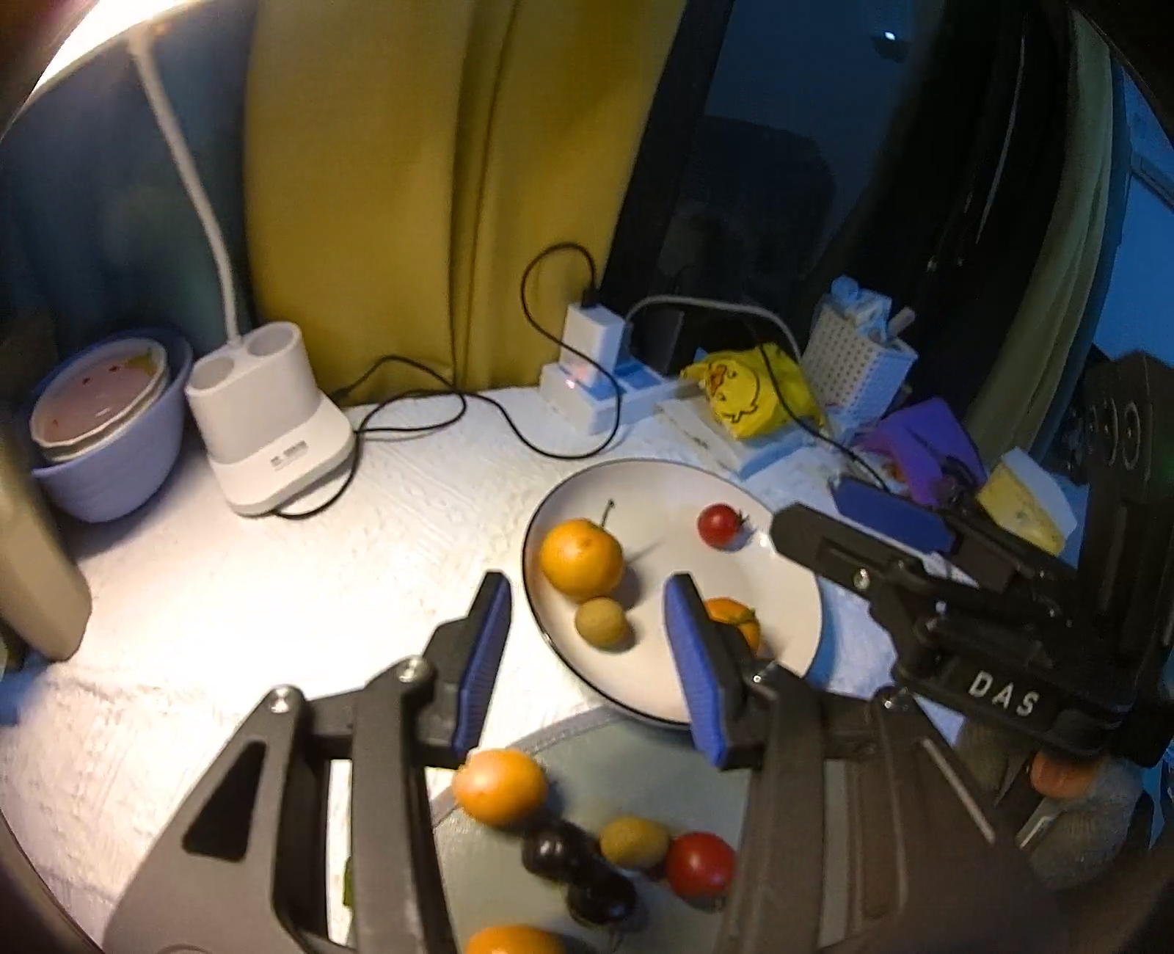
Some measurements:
Is a finger opening of 3 centimeters too small for the orange citrus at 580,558? Return JSON. Answer: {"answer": true}
How should the orange citrus at 580,558 be displaced, using the camera's left/right, up/down and forward/back directions, so that it sits where the red tomato at 719,525 is? (in centimeters) Positive means left and up and forward. Return JSON. Answer: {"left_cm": -8.7, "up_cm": 0.8, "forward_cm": 6.2}
The spot occupied by the orange citrus at 580,558 is where the white plate at 658,498 needs to end up; what move in the camera's left/right, up/down and forward/back directions gets it there? (in centimeters) Count left and up and forward as positive. Return JSON. Answer: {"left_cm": 5.1, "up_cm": -2.4, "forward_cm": -8.6}
